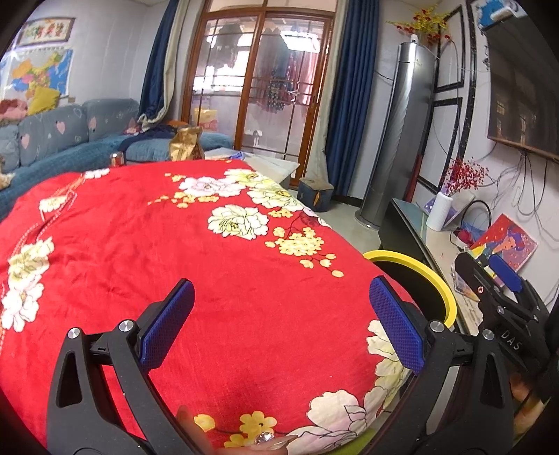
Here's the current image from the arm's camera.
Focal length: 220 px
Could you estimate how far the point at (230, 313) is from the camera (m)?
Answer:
0.212 m.
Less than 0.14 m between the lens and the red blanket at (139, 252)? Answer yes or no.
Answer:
No.
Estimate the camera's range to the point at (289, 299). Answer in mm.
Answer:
244 mm.
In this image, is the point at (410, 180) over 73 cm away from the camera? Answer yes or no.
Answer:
Yes.
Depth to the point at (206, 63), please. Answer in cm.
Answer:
206.8 cm.
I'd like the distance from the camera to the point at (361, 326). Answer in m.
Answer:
0.215 m.
